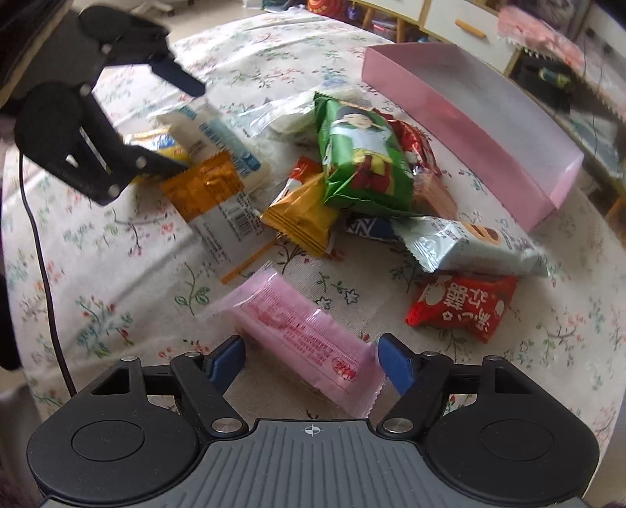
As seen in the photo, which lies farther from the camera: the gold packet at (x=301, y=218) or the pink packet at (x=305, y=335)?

gold packet

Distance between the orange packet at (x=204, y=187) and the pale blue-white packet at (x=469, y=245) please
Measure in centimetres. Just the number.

16.4

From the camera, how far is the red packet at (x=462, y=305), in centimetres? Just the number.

15.5

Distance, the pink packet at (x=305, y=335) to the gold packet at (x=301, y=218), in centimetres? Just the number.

7.2

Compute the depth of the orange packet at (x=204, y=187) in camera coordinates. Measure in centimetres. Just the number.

17.1

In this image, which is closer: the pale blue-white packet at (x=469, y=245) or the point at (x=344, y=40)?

pale blue-white packet at (x=469, y=245)

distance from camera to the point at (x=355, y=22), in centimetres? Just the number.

106.0

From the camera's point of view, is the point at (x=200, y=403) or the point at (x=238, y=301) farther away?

point at (x=238, y=301)

